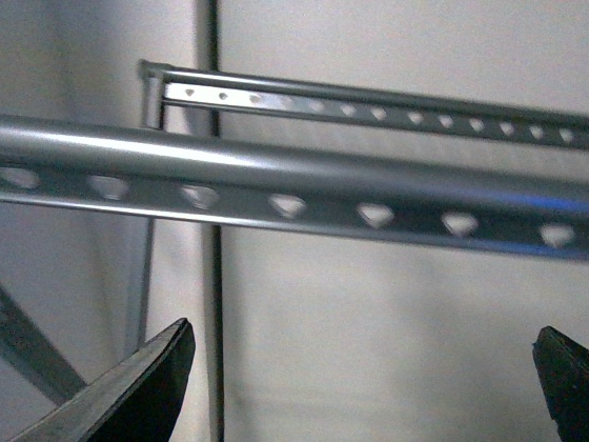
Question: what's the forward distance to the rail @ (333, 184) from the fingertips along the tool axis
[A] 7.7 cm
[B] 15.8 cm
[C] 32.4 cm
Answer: [B] 15.8 cm

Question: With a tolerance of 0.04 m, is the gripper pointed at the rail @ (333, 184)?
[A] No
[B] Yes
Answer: [B] Yes

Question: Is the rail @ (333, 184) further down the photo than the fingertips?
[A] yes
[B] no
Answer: [B] no

